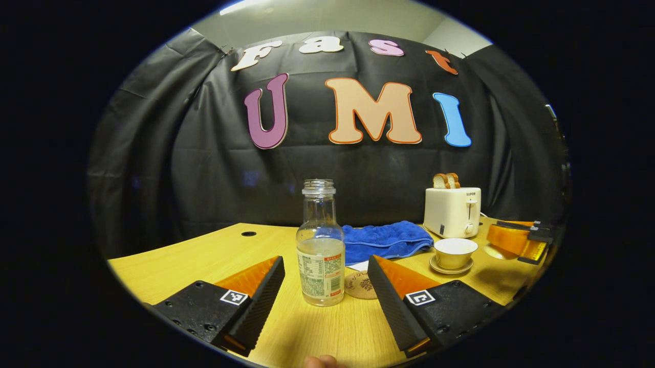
[INFO] camera-to-pixel (x=339, y=205) distance: 22.5in.
[INFO] camera-to-pixel (x=336, y=281) distance: 6.8in.
[INFO] camera-to-pixel (x=287, y=67) distance: 20.9in.
